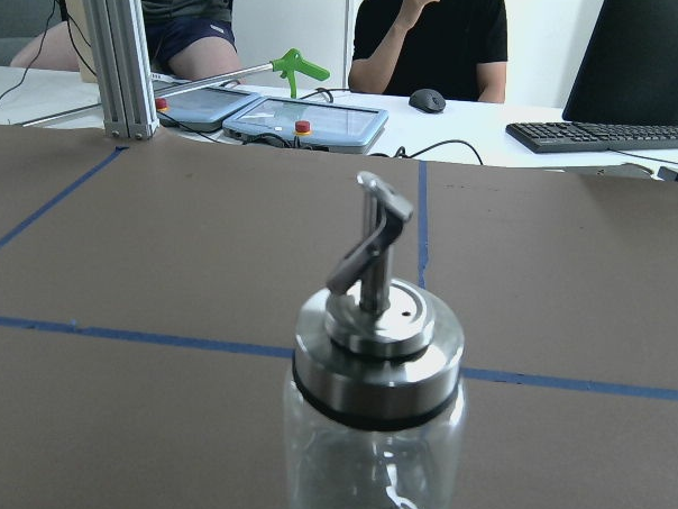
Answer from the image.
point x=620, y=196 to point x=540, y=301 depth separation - 193 mm.
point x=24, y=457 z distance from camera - 299 mm.
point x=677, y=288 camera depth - 478 mm.
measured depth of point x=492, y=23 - 1496 mm.
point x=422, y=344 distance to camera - 146 mm.
